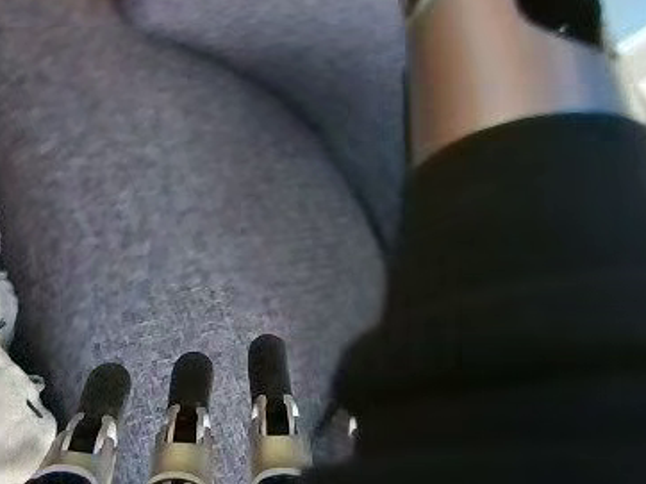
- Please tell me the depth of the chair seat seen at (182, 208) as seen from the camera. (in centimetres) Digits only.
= 49.2
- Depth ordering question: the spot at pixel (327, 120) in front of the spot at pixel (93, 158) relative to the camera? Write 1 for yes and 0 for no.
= 0
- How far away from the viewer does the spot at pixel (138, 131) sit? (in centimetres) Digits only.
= 49.5
